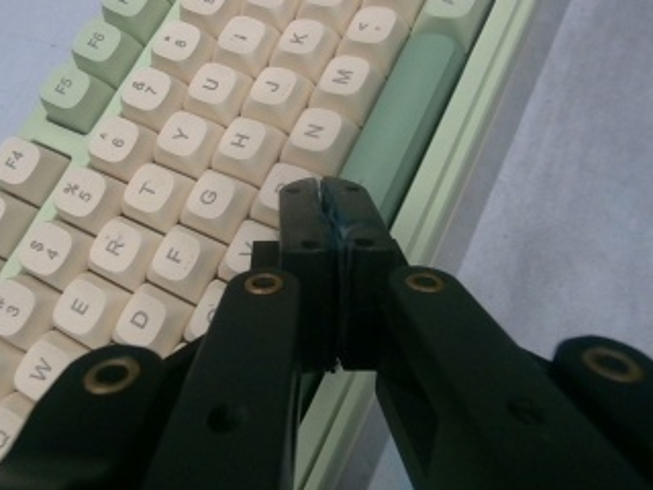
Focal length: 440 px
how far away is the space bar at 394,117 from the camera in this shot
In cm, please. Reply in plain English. The camera is separated from the space bar at 394,117 by 12.2 cm.
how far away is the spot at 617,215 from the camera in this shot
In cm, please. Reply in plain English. The camera is separated from the spot at 617,215 by 12.8 cm.
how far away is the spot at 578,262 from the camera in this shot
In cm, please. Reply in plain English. The camera is separated from the spot at 578,262 by 12.6 cm.
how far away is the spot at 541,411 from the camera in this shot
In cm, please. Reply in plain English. The camera is separated from the spot at 541,411 by 5.3 cm.
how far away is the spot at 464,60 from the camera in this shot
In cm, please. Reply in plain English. The camera is separated from the spot at 464,60 by 13.0 cm.
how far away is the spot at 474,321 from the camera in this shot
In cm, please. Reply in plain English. The camera is separated from the spot at 474,321 by 6.9 cm.
